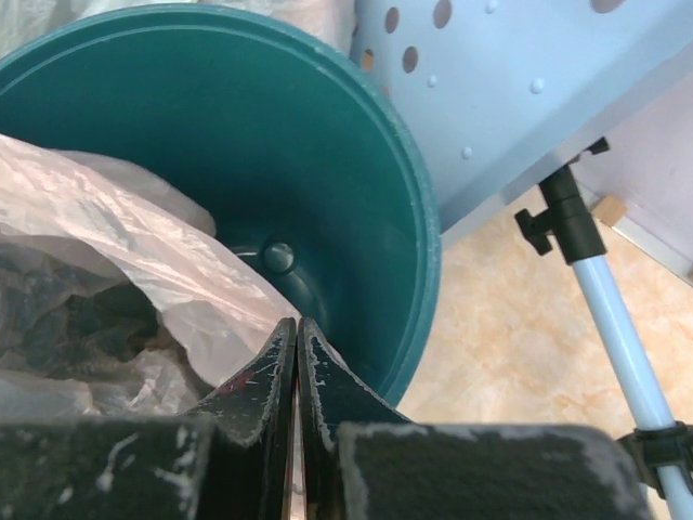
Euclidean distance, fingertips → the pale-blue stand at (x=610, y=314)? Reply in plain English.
The pale-blue stand at (x=610, y=314) is located 22.7 cm from the end effector's fingertips.

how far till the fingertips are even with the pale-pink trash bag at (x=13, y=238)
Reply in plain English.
For the fingertips to be even with the pale-pink trash bag at (x=13, y=238), the arm must advance 6.4 cm.

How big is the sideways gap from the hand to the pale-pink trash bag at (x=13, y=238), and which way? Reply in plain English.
The left/right displacement of the pale-pink trash bag at (x=13, y=238) relative to the tool tip is 13.0 cm left.

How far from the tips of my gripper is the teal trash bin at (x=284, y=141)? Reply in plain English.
The teal trash bin at (x=284, y=141) sits 18.2 cm from the gripper's fingertips.

